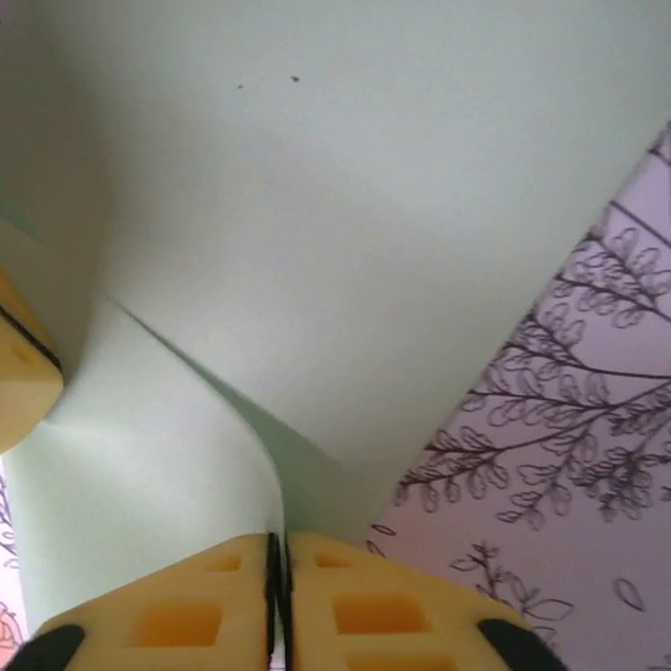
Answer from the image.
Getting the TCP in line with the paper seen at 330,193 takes 1cm to the right and 6cm up.
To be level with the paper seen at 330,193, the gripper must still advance 2cm.
